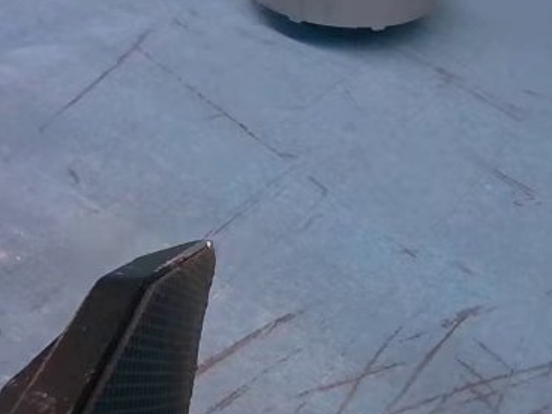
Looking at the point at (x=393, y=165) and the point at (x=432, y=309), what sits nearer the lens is the point at (x=432, y=309).
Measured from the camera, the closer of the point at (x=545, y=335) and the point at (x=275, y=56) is the point at (x=545, y=335).
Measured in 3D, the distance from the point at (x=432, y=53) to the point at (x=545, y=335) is 150 millimetres.
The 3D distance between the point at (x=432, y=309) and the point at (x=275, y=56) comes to 141 millimetres.
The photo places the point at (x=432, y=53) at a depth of 262 millimetres.
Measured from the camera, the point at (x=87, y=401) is 65 millimetres away.
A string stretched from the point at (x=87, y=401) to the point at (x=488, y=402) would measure 109 millimetres.
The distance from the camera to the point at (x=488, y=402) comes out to 142 millimetres.
